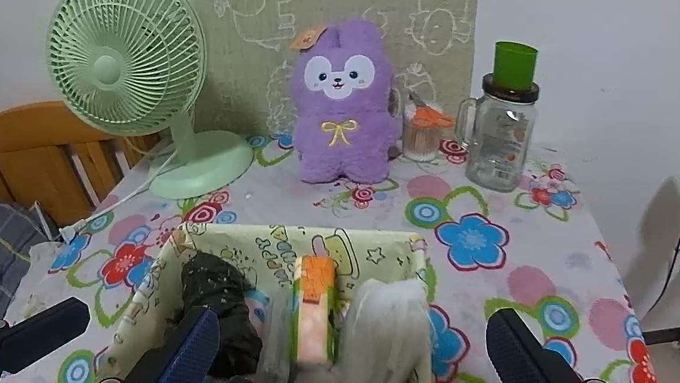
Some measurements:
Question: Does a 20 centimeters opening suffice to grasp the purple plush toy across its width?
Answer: yes

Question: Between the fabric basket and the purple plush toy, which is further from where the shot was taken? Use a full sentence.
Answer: Comparing the fabric basket and the purple plush toy, the more distant object is the purple plush toy.

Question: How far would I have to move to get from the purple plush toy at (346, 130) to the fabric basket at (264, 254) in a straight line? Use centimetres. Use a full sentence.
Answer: The estimated distance from the fabric basket at (264, 254) to the purple plush toy at (346, 130) is 22.1 centimeters.

